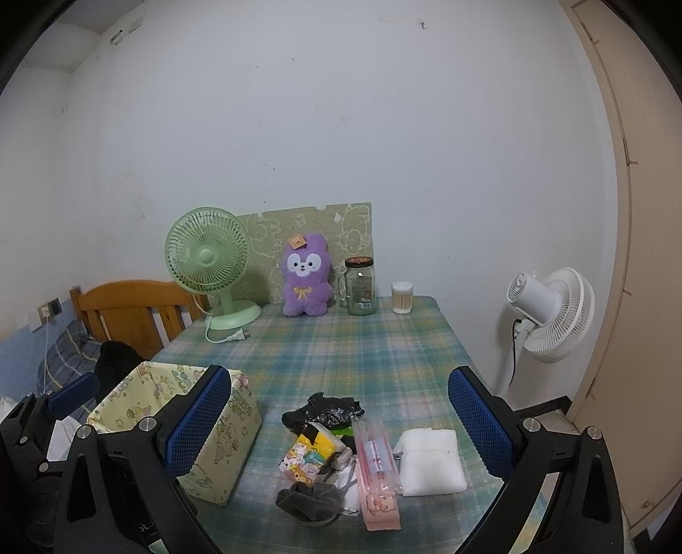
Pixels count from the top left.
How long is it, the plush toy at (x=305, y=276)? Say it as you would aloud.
two hundred eighteen millimetres
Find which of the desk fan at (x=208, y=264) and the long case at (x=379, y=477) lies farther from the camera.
the desk fan
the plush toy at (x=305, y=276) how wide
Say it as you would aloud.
one hundred twenty-three millimetres
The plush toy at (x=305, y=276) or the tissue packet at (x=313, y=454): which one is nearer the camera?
the tissue packet
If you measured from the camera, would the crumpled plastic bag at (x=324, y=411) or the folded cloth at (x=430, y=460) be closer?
the folded cloth
